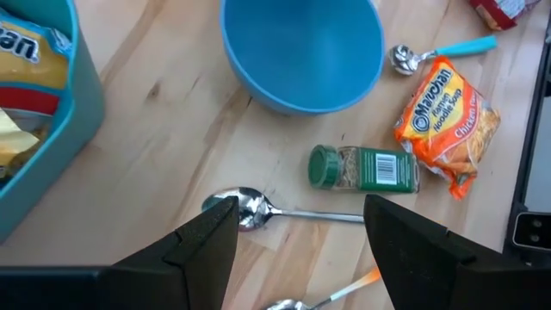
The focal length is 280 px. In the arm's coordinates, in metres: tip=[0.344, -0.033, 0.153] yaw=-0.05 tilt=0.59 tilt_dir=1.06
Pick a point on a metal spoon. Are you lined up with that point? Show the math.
Metal spoon: at (256, 209)
Going straight down, the gripper lands at: (240, 206)
Gap right in the image ≈ 0.015 m
Gap up in the image ≈ -0.003 m
Image right, in the arm's axes = (cos(yaw), sin(yaw)) = (cos(-0.05), sin(-0.05)) = (0.999, -0.050)
Image up, in the arm's axes = (-sin(yaw), cos(yaw)) = (0.050, 0.999)
Move = gap right × image right + gap up × image up = 0.015 × (0.999, -0.050) + (-0.003) × (0.050, 0.999) = (0.015, -0.004) m
Goal = tip + move = (0.344, -0.033) + (0.015, -0.004) = (0.359, -0.037) m
Distance to move = √(0.015² + (-0.004)²) = 0.016 m
Lined up (within 0.02 m)? 0.016 < 0.02, so yes
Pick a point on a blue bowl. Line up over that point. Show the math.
Blue bowl: at (305, 44)
Going straight down, the gripper lands at: (240, 206)
Gap right in the image ≈ 0.065 m
Gap up in the image ≈ 0.173 m
Image right, in the arm's axes = (cos(yaw), sin(yaw)) = (cos(-0.05), sin(-0.05)) = (0.999, -0.050)
Image up, in the arm's axes = (-sin(yaw), cos(yaw)) = (0.050, 0.999)
Move = gap right × image right + gap up × image up = 0.065 × (0.999, -0.050) + 0.173 × (0.050, 0.999) = (0.074, 0.170) m
Goal = tip + move = (0.344, -0.033) + (0.074, 0.170) = (0.418, 0.137) m
Distance to move = √(0.074² + 0.170²) = 0.185 m
Lined up already (within 0.02 m)? 0.185 ≥ 0.02, so no
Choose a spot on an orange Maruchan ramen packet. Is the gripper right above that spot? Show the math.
Orange Maruchan ramen packet: at (446, 126)
Going straight down, the gripper lands at: (240, 206)
Gap right in the image ≈ 0.221 m
Gap up in the image ≈ 0.086 m
Image right, in the arm's axes = (cos(yaw), sin(yaw)) = (cos(-0.05), sin(-0.05)) = (0.999, -0.050)
Image up, in the arm's axes = (-sin(yaw), cos(yaw)) = (0.050, 0.999)
Move = gap right × image right + gap up × image up = 0.221 × (0.999, -0.050) + 0.086 × (0.050, 0.999) = (0.225, 0.075) m
Goal = tip + move = (0.344, -0.033) + (0.225, 0.075) = (0.569, 0.042) m
Distance to move = √(0.225² + 0.075²) = 0.237 m
Lined up (within 0.02 m)? 0.237 ≥ 0.02, so no
